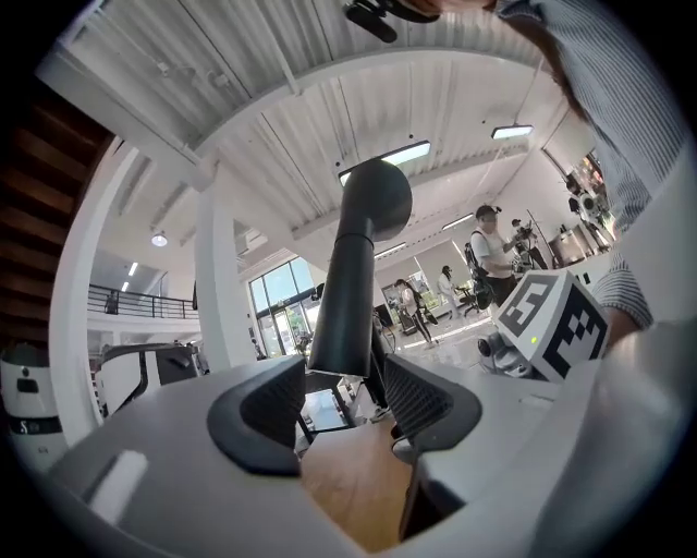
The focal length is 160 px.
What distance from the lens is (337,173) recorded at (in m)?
1.989

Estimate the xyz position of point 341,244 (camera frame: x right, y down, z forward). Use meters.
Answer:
(-0.006, -0.032, 0.162)

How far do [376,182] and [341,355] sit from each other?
0.704ft

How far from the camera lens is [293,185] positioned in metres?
1.903

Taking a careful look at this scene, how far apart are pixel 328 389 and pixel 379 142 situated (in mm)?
2696

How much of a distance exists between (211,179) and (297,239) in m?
1.636

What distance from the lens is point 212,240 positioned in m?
0.933

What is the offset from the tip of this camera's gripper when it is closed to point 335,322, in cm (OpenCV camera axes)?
(-1.7, -1.9, 1.0)

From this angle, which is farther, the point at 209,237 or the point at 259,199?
the point at 259,199

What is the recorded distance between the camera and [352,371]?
11.2cm

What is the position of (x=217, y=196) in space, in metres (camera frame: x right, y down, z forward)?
(-1.082, -0.662, 1.072)

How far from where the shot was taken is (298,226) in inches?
106.23

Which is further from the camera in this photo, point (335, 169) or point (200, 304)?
point (335, 169)

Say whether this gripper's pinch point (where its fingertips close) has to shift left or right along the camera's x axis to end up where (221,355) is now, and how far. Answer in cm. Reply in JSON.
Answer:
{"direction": "left", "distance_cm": 72.7}

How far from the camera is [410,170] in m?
2.372

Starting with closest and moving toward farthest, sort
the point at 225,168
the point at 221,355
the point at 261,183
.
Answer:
1. the point at 221,355
2. the point at 225,168
3. the point at 261,183

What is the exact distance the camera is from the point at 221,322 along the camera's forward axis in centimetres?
79.4

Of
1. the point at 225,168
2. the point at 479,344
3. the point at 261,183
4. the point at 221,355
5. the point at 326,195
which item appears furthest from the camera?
the point at 326,195

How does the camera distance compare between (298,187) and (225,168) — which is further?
(298,187)

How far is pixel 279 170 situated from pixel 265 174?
0.170 meters

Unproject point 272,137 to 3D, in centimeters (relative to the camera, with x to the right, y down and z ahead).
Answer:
(-72.5, -134.6, 122.9)

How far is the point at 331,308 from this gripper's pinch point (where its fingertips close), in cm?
3.7

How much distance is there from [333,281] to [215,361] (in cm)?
110.5

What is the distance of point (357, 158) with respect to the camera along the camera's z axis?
185.4 centimetres

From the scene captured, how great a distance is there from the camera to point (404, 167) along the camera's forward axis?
7.445 ft

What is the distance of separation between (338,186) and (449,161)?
218.9cm

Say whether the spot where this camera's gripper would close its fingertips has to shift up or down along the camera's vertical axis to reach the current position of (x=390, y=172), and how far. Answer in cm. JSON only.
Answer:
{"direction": "up", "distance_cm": 20.7}
